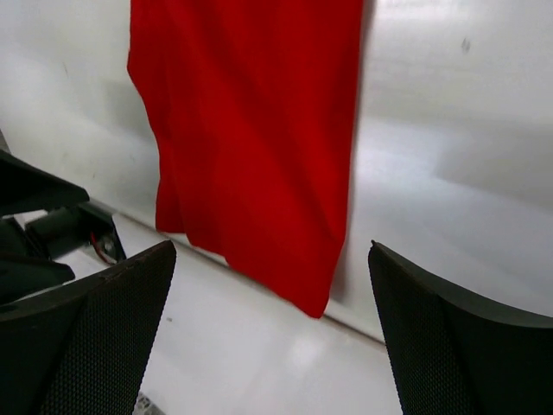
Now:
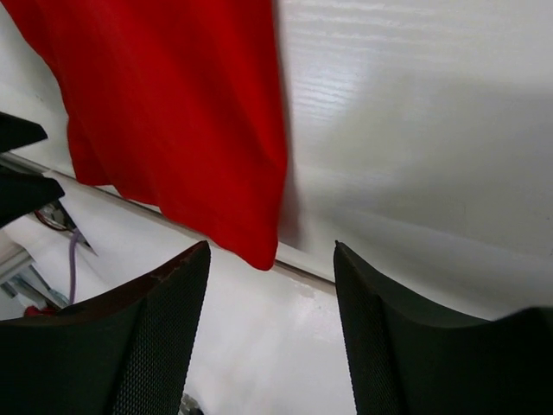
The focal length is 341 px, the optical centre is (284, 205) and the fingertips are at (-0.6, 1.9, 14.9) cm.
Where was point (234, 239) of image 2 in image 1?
[291, 289]
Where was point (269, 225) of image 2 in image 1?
[324, 280]
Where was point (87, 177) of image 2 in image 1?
[164, 225]
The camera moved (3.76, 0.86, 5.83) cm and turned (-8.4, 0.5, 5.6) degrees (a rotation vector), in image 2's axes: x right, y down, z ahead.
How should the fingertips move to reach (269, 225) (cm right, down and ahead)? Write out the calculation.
Match in image 1: (324, 280)
Lens distortion: small
With the camera's turn undone = (324, 280) rotated by (8.4, -0.5, -5.6) degrees = (325, 225)
Parallax in x = 325 - 269 = 56 px
Pixels from centre = 325 - 284 = 41 px
Depth = (focal length * move right - pixels from centre * move ahead) / parallax = (341 * 3.76 - 41 * 5.83) / 56 = (1282.16 - 239.03) / 56 = 1043.13 / 56 = 18.6 cm
Right of the camera = (x - centre x) * depth / focal length = (269 - 284) * 18.6 / 341 = -0.8 cm
Down from the camera = (y - centre y) * depth / focal length = (225 - 205) * 18.6 / 341 = 1.1 cm
Offset = (right, down, depth) - fingertips = (-0.8, 1.1, 18.6) - (-0.6, 1.9, 14.9) = (-0.2, -0.8, 3.7) cm
Would the fingertips close on that exact spot? no
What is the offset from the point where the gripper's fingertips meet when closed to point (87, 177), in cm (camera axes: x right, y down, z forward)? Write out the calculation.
Match in image 1: (164, 225)
Lens distortion: small
With the camera's turn undone = (164, 225) rotated by (8.4, -0.5, -5.6) degrees = (161, 187)
Parallax in x = 161 - 87 = 74 px
Pixels from centre = 161 - 284 = -123 px
Depth = (focal length * move right - pixels from centre * move ahead) / parallax = (341 * 3.76 - (-123) * 5.83) / 74 = (1282.16 - (-717.09)) / 74 = 1999.25 / 74 = 27.0 cm
Right of the camera ~ -15.8 cm
Down from the camera ~ -2.2 cm
Offset = (right, down, depth) - fingertips = (-15.8, -2.2, 27.0) - (-0.6, 1.9, 14.9) = (-15.2, -4.1, 12.1) cm
Would the fingertips close on that exact spot? no
